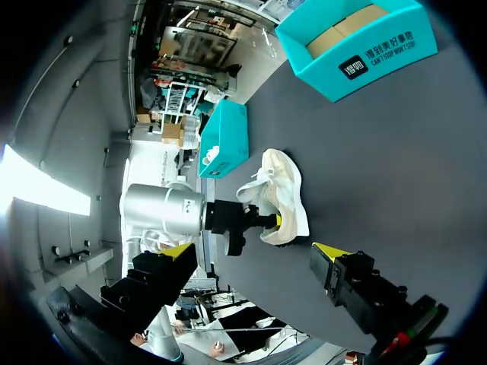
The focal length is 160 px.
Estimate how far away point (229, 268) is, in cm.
81.9
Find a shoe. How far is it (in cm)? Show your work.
Location: (283, 194)
Edges: (258, 168), (298, 236)
Span in pixels = √((298 - 258)² + (236 - 168)²) = 79 px
Real span ≈ 21.4 cm
Depth = focal length · real span / span in pixels = 160 · 21.4 / 79 = 43.3 cm
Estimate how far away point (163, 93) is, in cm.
275.0
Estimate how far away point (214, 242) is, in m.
1.05
